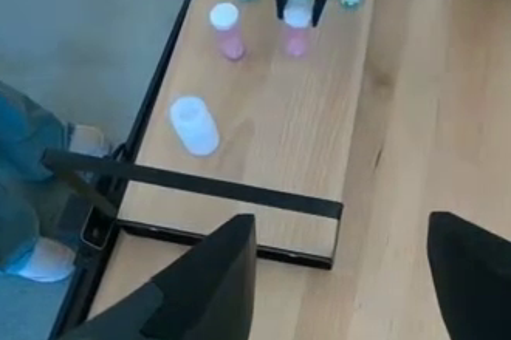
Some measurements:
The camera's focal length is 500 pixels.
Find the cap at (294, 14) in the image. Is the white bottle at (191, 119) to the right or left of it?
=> Left
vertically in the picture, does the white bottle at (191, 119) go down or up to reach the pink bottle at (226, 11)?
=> Up
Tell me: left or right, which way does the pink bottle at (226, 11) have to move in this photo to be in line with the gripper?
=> Right
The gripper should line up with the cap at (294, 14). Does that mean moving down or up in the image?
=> Up
